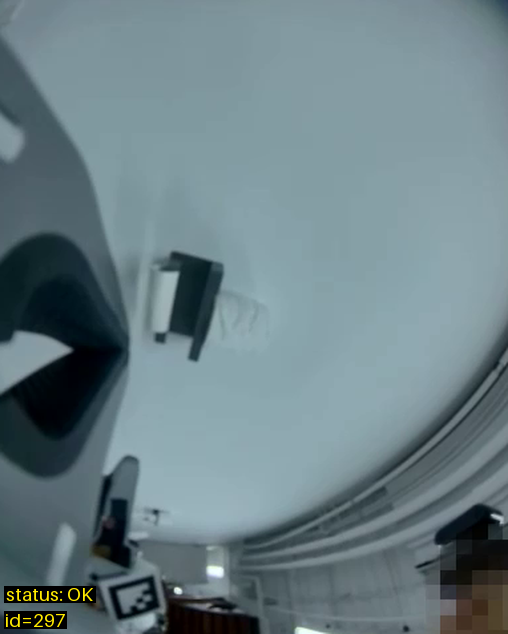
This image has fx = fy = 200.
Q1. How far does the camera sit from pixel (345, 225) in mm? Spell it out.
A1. three hundred eighty-nine millimetres

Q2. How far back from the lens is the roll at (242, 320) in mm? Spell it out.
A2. three hundred thirty-two millimetres

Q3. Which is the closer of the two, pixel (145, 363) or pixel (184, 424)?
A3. pixel (145, 363)

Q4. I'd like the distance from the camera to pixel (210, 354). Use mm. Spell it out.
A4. four hundred sixty-six millimetres

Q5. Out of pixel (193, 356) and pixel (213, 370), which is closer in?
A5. pixel (193, 356)

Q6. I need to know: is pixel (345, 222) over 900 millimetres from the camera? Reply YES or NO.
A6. NO

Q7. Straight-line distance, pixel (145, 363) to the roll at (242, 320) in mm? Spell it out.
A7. two hundred ninety-nine millimetres

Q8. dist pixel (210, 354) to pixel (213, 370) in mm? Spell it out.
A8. fifty millimetres

